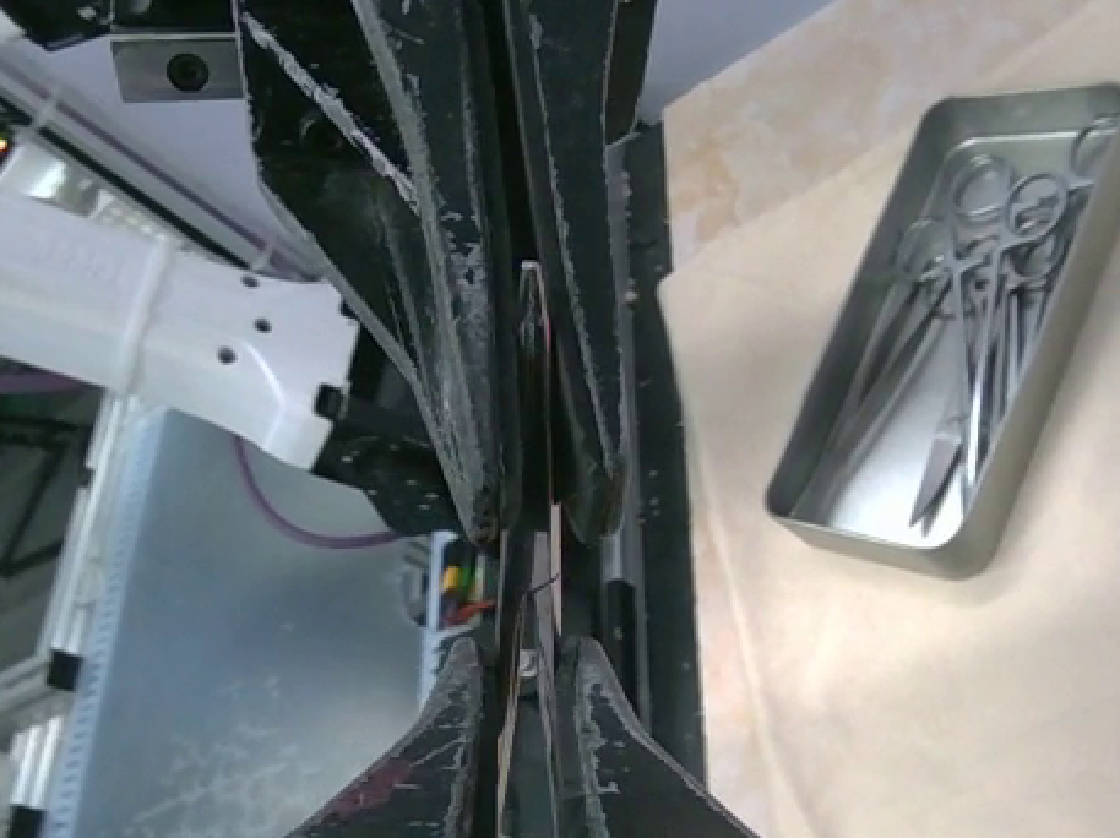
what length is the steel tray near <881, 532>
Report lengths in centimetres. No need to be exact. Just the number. 19
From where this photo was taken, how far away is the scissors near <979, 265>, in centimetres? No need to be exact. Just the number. 43
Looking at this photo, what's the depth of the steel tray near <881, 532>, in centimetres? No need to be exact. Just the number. 42
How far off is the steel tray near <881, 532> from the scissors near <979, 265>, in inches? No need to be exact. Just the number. 5
